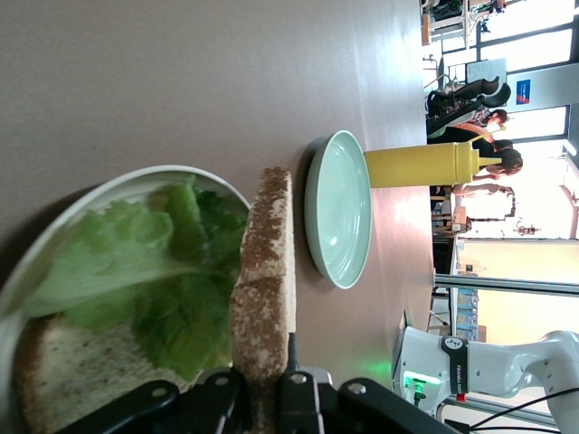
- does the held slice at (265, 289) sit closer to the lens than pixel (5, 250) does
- yes
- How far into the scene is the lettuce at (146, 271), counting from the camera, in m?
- The lettuce at (146, 271) sits about 0.182 m away.
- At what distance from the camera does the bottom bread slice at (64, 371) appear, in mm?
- The depth is 153 mm.
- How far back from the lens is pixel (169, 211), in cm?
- I'd say 20.3 cm.
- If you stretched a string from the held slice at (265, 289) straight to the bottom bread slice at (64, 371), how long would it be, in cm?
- Roughly 10.6 cm in a straight line.
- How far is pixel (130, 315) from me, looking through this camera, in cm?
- 17.9 cm, roughly.
